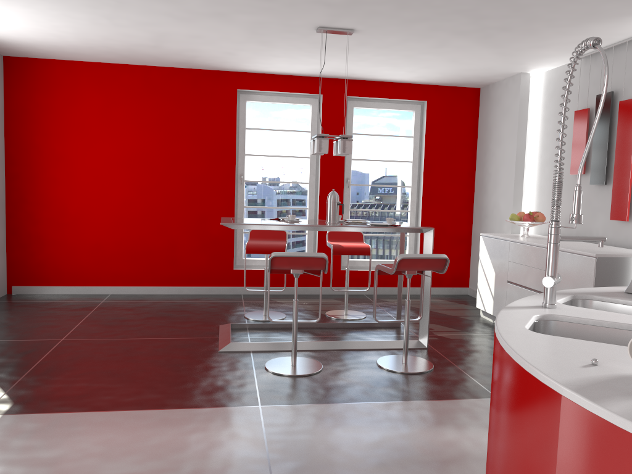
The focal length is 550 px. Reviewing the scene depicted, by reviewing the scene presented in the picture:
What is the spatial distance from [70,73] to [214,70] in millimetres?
1558

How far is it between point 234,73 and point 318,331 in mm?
3191

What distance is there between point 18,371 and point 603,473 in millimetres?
3665

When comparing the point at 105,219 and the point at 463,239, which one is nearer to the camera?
the point at 105,219

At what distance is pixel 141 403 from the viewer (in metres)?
3.19

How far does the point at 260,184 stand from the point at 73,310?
2491mm

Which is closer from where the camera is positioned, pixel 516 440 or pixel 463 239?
pixel 516 440

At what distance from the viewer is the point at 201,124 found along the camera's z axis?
6.29 meters

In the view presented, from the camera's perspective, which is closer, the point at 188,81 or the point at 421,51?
the point at 421,51

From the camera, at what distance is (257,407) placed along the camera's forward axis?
3.19 m

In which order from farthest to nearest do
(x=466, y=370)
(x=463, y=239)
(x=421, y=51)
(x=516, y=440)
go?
(x=463, y=239), (x=421, y=51), (x=466, y=370), (x=516, y=440)

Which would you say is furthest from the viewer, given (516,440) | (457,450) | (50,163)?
(50,163)

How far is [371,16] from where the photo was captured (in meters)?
4.17

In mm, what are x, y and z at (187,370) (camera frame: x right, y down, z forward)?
(-886, 925, 3787)

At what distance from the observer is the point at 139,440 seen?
8.95ft

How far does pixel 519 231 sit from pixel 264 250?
286 centimetres

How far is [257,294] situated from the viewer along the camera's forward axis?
258 inches

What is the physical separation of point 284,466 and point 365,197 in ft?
15.2

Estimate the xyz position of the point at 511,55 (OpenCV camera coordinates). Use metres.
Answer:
(1.84, -1.72, 5.17)

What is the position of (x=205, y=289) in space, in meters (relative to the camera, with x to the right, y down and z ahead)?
(-1.30, 0.62, 6.45)

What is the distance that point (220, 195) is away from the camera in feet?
21.0

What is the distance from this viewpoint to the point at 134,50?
5.48 m

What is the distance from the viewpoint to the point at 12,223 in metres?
6.06
